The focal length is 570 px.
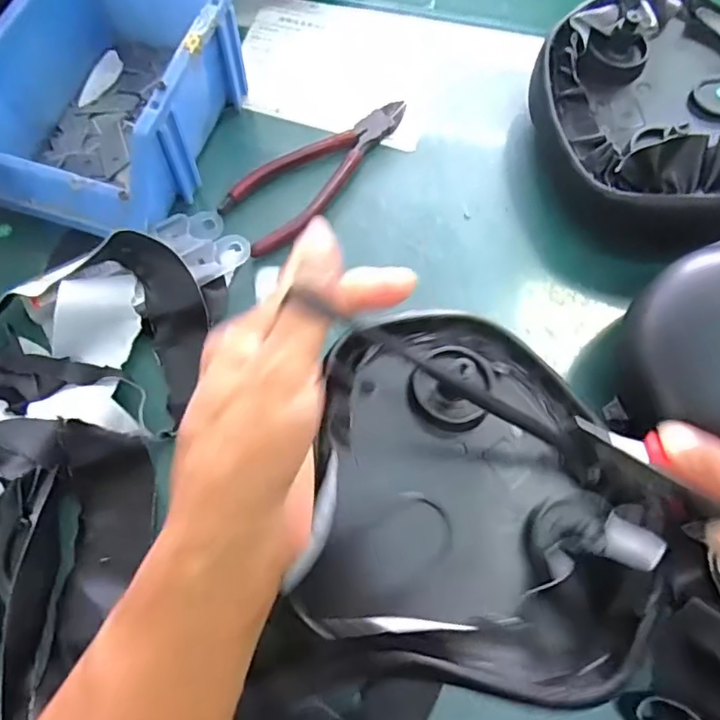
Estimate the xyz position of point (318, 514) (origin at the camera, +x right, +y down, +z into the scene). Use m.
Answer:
(-0.018, 0.066, 0.247)

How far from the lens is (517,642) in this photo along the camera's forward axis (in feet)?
0.772

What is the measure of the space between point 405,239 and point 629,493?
0.657ft

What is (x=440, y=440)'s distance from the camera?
0.280m

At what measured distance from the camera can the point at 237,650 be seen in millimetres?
203

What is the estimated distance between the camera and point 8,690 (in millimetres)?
257

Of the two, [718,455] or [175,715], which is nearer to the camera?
[175,715]

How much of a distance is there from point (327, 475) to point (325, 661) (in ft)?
0.243

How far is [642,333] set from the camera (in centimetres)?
30.5

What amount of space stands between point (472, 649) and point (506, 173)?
0.301m

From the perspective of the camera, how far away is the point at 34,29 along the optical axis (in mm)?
358

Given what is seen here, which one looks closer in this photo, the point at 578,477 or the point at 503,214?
the point at 578,477

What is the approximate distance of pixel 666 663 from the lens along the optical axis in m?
0.285

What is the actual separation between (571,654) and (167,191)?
332mm

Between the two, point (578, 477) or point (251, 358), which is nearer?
point (251, 358)

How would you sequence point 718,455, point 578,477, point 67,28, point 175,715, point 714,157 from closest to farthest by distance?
1. point 175,715
2. point 718,455
3. point 578,477
4. point 714,157
5. point 67,28

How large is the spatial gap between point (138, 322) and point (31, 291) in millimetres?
61

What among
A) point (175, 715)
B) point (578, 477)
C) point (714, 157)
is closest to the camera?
point (175, 715)

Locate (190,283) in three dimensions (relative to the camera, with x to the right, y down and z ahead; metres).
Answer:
(-0.099, -0.045, 0.334)

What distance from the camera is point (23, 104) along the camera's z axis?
0.366m

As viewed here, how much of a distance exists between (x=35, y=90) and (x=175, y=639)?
1.172 feet

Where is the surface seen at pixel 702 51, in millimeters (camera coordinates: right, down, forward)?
(231, -209, 387)

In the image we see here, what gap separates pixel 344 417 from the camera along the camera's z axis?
0.267 metres
